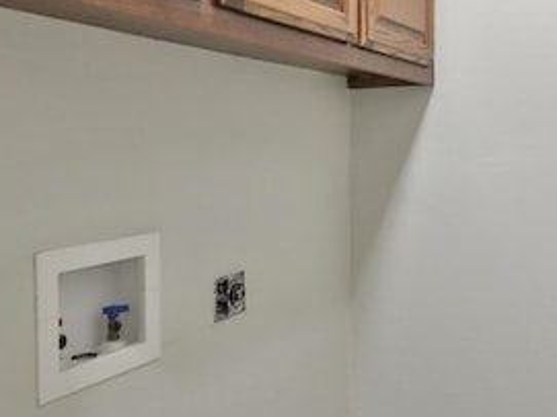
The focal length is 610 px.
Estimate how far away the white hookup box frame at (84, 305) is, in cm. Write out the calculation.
Endpoints: (157, 233), (39, 404)
Real size ≈ 38.0 cm
Size in the image = √((157 − 39)² + (404 − 233)²) = 208 px
Distance from the camera = focal length × real size ÷ size in the image = 610 × 38.0 ÷ 208 = 111.4 cm
